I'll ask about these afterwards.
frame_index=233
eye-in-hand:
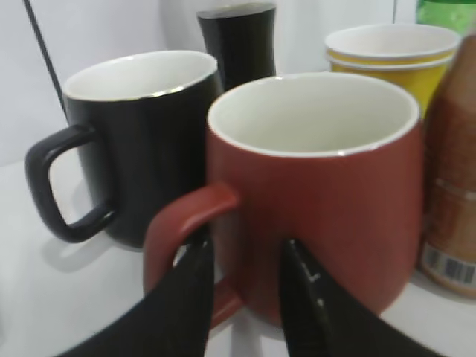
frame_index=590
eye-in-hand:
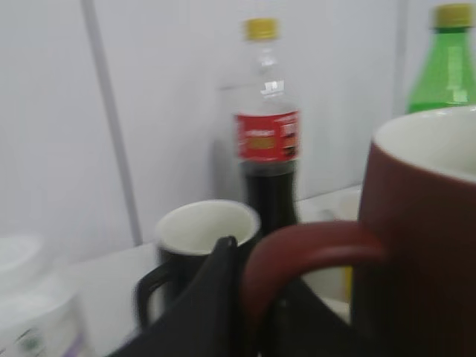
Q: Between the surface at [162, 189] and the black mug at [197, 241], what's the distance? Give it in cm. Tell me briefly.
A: Looks like 12.2 centimeters.
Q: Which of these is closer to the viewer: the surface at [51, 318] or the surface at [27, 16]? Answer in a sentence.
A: The closer one is the surface at [51, 318].
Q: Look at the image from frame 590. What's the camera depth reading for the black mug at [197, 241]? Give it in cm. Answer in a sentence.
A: It's roughly 31.6 centimeters from the lens.
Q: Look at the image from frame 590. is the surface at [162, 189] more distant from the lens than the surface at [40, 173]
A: Yes.
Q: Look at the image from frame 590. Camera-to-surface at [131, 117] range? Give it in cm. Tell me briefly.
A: Depth: 38.0 centimeters.
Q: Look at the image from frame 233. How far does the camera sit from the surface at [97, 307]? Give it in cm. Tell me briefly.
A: 17.2 centimeters.
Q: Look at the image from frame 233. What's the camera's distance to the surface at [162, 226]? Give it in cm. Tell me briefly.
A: About 11.9 centimeters from the camera.
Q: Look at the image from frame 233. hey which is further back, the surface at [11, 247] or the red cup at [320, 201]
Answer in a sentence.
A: The farther one is the surface at [11, 247].
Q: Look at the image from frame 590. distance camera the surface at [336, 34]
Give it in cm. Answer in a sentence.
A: It's 45.8 centimeters away.
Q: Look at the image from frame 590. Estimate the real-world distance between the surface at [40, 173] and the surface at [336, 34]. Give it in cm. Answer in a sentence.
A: That's roughly 37.2 centimeters.
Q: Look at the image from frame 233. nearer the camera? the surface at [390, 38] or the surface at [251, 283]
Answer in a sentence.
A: I'd say the surface at [251, 283].
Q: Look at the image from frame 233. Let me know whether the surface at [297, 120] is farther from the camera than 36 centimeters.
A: No.
